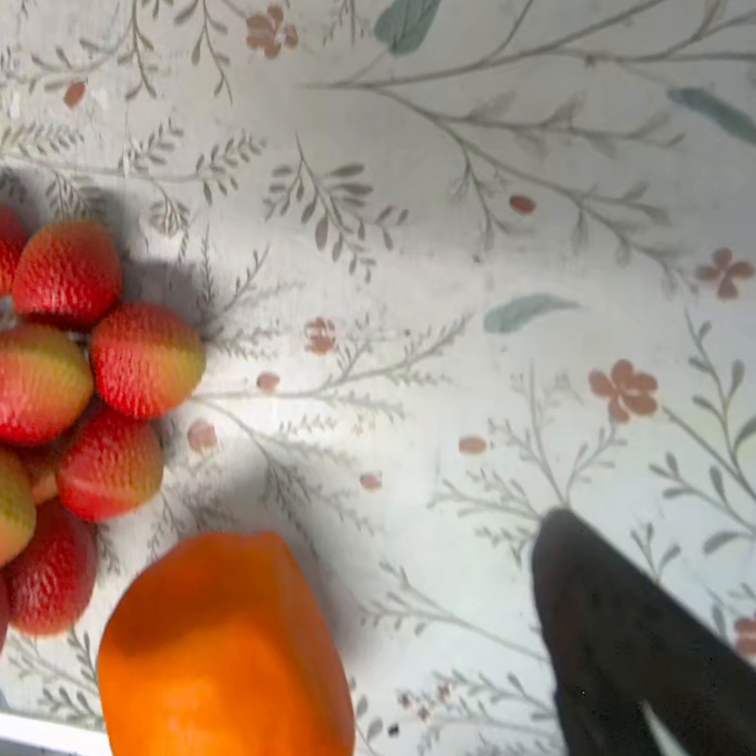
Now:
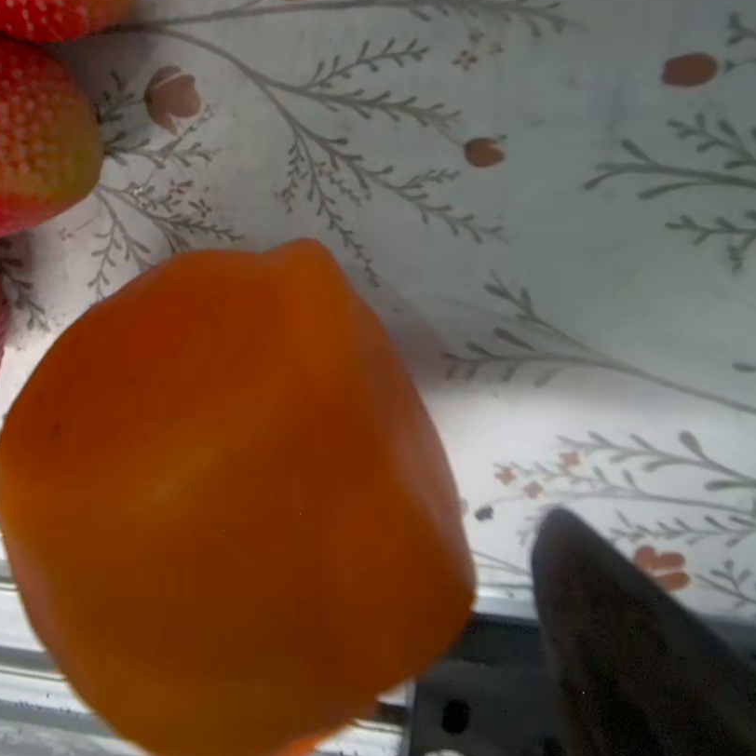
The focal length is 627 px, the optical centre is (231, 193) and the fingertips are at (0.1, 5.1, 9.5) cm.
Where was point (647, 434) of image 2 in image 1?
[488, 674]
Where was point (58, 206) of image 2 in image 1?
[140, 504]
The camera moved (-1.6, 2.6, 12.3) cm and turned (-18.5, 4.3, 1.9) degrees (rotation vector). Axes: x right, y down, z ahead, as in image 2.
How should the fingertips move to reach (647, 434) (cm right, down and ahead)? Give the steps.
Same point in image 1: (488, 674)
Lens distortion: small
Without the rotation = (488, 674) rotated by (18.5, -4.3, -1.9) degrees = (409, 395)
Parallax in x = 409 - 647 = -238 px
Pixels from centre = 409 - 231 = 178 px
Depth = (focal length × move right - pixels from centre × move ahead) / parallax = (627 × (-1.6) - 178 × 12.3) / (-238) = (-1003.2 - 2189.4) / (-238) = -3192.6 / (-238) = 13.4 cm
Right of the camera ≈ 8.9 cm
Down from the camera ≈ 4.8 cm
Offset = (right, down, depth) - fingertips = (8.9, 4.8, 13.4) - (0.1, 5.1, 9.5) = (8.8, -0.3, 3.9) cm
Would closing now pinch that exact spot? no
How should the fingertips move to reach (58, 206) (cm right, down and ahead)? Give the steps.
Same point in image 1: (140, 504)
Lens distortion: small, but non-square pixels can throw off triangulation
Depth by eye ≈ 11.0 cm
Right of the camera = (x - centre x) × depth / focal length = (58 - 231) × 11.0 / 627 = -3.0 cm
Down from the camera = (y - centre y) × depth / focal length = (206 - 193) × 11.0 / 627 = 0.2 cm
Offset = (right, down, depth) - fingertips = (-3.0, 0.2, 11.0) - (0.1, 5.1, 9.5) = (-3.1, -4.9, 1.5) cm
Would closing now pinch that exact spot? no
